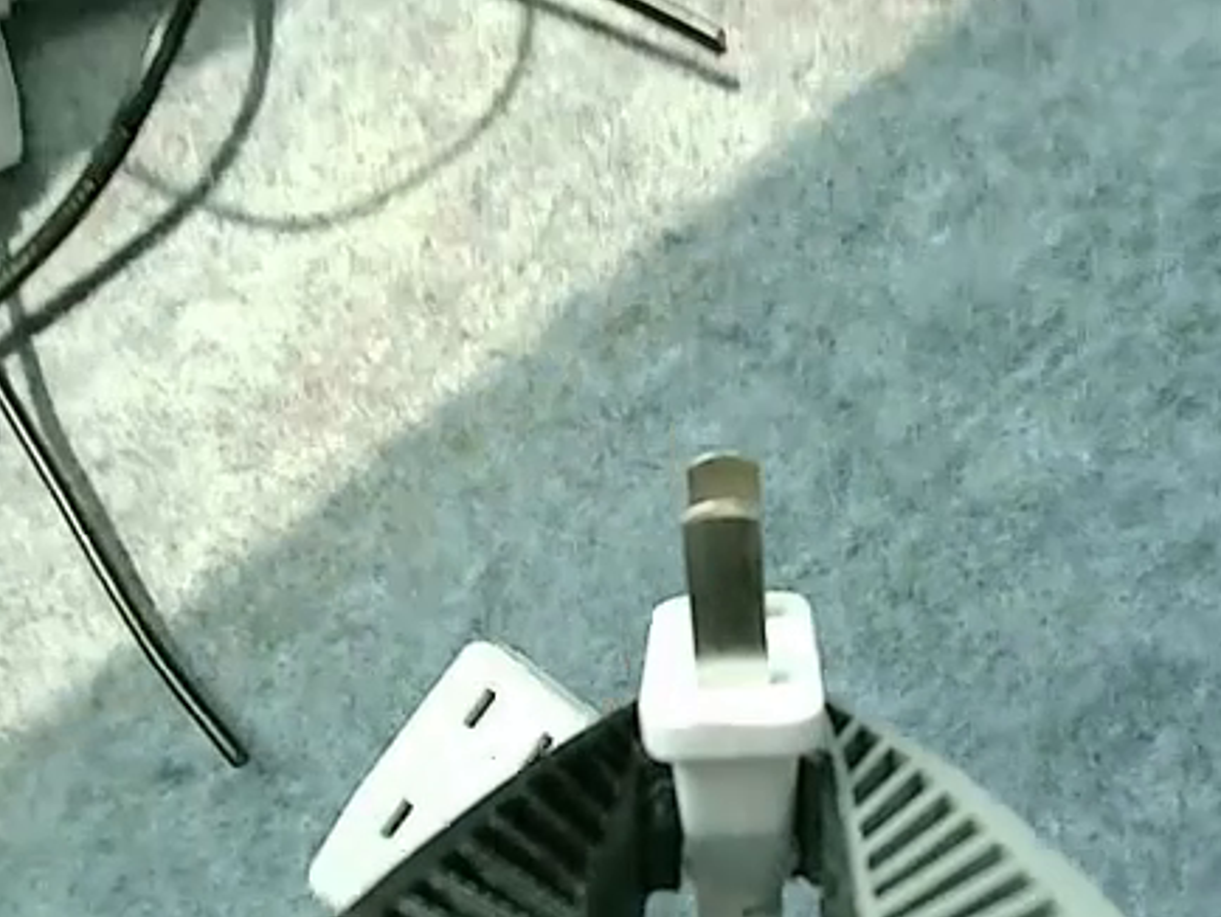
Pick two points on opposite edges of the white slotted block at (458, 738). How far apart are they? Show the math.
True span ≈ 4.4 cm
Edge pixels: (328, 835), (545, 674)
Span in pixels = sqrt((545 - 328)^2 + (835 - 674)^2) = 270 px
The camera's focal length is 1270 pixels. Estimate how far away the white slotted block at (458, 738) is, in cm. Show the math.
Depth = focal length * true span / span in pixels = 1270 * 4.4 / 270 = 20.7 cm
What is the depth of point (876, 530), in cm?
23.2
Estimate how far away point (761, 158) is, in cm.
25.1
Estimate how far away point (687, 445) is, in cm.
23.9
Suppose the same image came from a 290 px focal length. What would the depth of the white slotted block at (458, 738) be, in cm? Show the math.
Depth = focal length * true span / span in pixels = 290 * 4.4 / 270 = 4.7 cm
